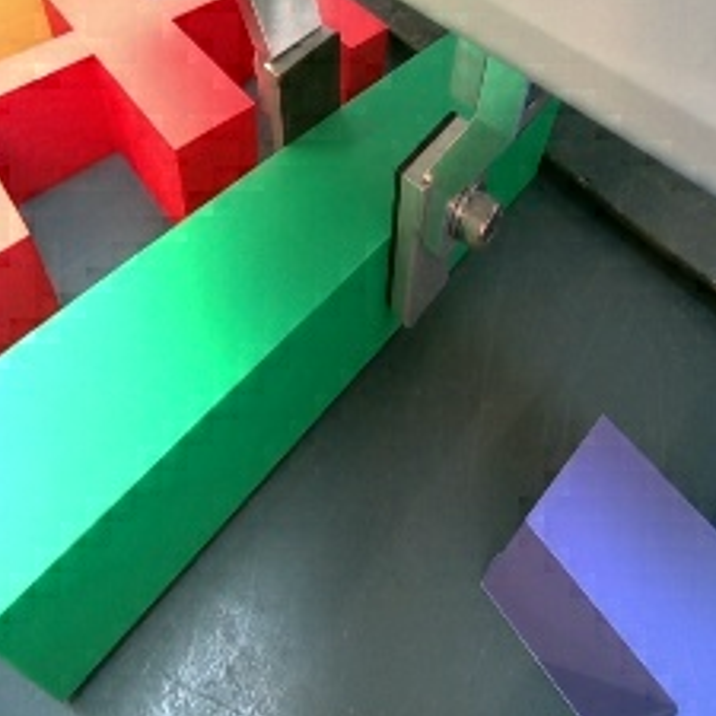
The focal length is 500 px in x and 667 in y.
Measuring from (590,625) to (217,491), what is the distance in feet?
0.28

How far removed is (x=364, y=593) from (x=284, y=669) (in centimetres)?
2.3

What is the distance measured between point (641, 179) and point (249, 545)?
0.534 feet

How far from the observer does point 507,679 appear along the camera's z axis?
0.12 meters

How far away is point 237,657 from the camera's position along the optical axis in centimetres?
11.1

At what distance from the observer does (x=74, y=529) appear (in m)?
0.09

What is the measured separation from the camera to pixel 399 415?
5.70 inches

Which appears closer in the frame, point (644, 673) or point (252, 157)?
point (644, 673)

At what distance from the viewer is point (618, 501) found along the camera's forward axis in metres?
0.10

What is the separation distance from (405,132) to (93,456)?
0.12 metres

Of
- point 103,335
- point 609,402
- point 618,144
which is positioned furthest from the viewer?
point 618,144

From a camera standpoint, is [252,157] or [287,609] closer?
[287,609]

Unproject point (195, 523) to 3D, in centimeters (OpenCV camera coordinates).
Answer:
(-4.1, 3.1, 12.3)

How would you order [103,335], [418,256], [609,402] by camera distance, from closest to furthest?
1. [103,335]
2. [418,256]
3. [609,402]

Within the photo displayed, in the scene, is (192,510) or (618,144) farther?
(618,144)

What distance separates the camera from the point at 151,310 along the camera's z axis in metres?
0.12

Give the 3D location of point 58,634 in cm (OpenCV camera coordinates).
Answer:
(-6.2, 4.3, 9.9)

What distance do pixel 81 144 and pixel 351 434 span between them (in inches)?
5.05

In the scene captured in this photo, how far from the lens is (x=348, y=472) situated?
0.14 metres

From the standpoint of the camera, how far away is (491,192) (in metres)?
0.18

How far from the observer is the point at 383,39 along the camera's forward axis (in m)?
0.19

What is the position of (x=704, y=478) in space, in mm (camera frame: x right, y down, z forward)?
(98, 26, 146)
